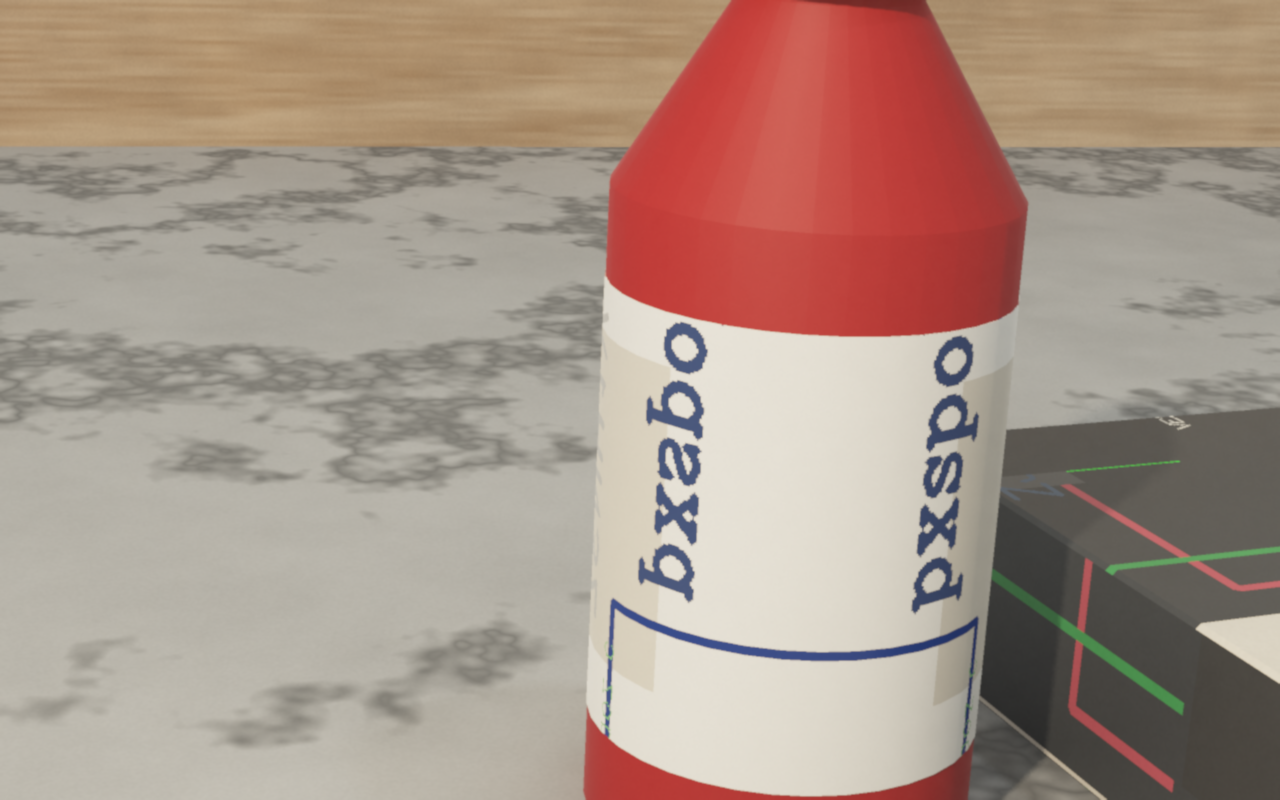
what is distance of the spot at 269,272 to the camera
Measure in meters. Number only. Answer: 0.633
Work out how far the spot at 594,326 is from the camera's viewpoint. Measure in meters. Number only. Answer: 0.592
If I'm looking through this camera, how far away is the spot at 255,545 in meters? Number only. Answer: 0.423
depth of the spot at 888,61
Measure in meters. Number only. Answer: 0.284
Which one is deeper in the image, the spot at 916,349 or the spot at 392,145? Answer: spot at 392,145
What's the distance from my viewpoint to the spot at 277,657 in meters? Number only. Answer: 0.373
